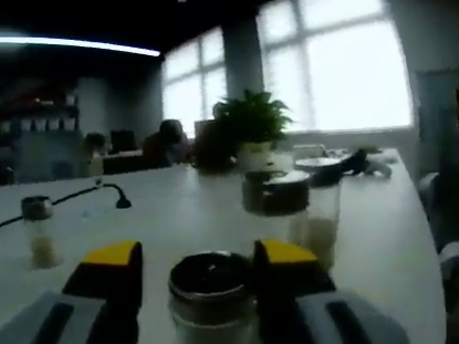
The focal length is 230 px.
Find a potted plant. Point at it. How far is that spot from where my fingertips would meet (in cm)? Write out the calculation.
Where the fingertips would meet: pixel (195, 231), depth ≈ 12.4 cm
Potted plant: pixel (253, 118), depth ≈ 100.2 cm
Forward = object depth - fingertip depth = 100.2 - 12.4 = 87.8 cm
Right of the fingertips ≈ 24.0 cm
Down from the fingertips ≈ -15.2 cm
Straight-line distance = √(forward² + right² + down²) = √(87.8² + 24.0² + (-15.2)²) = 92.3 cm
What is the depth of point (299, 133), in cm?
249.9
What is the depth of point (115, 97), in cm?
543.4
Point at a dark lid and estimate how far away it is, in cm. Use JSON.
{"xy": [217, 273], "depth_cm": 10.2}
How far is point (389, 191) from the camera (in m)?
0.420
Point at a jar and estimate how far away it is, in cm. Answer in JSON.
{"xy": [211, 303], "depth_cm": 8.9}
